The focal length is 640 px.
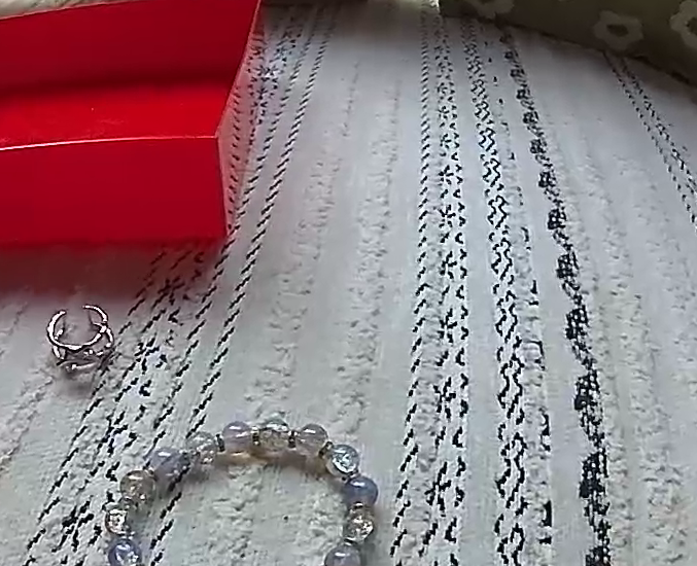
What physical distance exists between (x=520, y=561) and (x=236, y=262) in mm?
152

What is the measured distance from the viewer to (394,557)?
16.5 centimetres

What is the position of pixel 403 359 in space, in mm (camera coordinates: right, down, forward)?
(19, 26, 218)

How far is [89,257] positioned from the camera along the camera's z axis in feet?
0.806

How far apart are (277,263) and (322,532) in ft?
0.371

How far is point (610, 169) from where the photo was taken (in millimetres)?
330

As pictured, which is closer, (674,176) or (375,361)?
(375,361)

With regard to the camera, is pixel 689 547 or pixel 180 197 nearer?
pixel 689 547

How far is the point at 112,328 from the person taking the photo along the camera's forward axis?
0.218 metres

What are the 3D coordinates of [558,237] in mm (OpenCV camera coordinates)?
(96, -24, 278)

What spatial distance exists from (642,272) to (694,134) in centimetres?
18.9

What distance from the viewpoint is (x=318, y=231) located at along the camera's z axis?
265 millimetres

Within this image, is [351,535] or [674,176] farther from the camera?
[674,176]

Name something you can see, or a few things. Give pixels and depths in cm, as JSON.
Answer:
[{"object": "striped white rug", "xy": [631, 354], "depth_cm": 23.1}]

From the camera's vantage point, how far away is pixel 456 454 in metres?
0.192

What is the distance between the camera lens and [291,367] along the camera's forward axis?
211 mm

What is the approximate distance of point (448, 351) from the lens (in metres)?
0.222

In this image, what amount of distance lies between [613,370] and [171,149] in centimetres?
17.9
